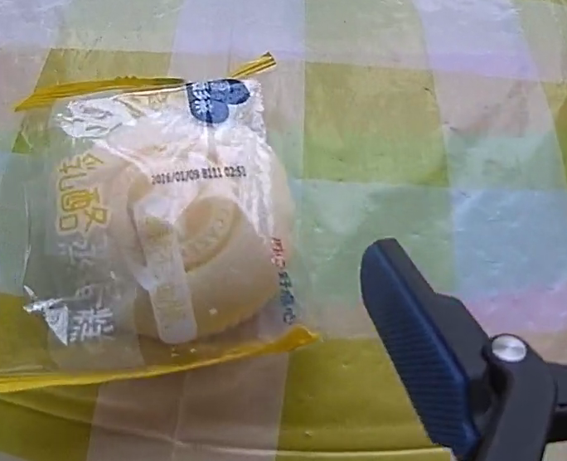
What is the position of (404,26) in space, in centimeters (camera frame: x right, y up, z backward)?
(5.8, 8.9, -21.7)

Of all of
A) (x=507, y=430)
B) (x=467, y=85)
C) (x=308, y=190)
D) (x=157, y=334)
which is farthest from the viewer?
(x=467, y=85)

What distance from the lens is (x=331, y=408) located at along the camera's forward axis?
15.5 cm

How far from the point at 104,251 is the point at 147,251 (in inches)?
0.49

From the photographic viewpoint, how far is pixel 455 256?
0.176 meters

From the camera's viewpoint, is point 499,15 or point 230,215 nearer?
point 230,215

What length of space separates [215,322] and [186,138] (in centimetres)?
5.4

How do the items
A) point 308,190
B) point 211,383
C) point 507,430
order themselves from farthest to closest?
point 308,190 > point 211,383 > point 507,430

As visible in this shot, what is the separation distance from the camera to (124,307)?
0.126 meters

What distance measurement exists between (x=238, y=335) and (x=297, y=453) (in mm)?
49

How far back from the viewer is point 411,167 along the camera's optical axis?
0.619ft

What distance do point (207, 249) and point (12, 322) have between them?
0.262ft

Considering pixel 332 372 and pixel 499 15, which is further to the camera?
pixel 499 15

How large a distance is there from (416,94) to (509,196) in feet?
0.188

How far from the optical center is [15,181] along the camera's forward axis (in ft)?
0.572

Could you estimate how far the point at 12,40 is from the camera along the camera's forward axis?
0.201 meters

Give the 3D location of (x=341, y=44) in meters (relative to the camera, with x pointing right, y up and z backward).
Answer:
(0.027, 0.078, -0.210)

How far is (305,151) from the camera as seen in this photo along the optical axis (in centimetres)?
18.8

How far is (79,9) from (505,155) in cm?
20.2

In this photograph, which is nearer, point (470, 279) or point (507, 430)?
point (507, 430)

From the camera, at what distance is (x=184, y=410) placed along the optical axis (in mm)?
150

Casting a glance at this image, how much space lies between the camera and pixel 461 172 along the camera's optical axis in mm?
189

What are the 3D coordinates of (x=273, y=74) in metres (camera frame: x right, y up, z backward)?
(-0.003, 0.063, -0.201)
